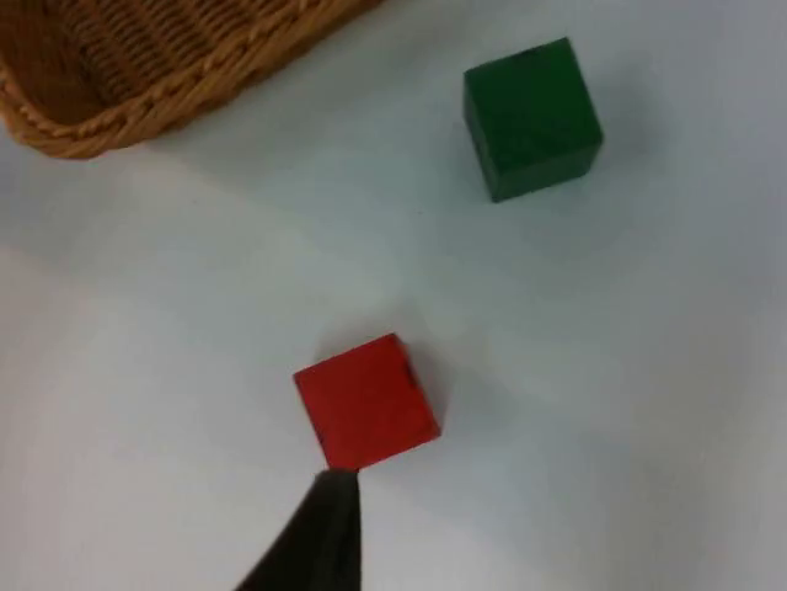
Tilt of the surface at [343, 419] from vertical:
88°
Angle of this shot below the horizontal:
80°
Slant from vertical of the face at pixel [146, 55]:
89°
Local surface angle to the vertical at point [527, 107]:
89°
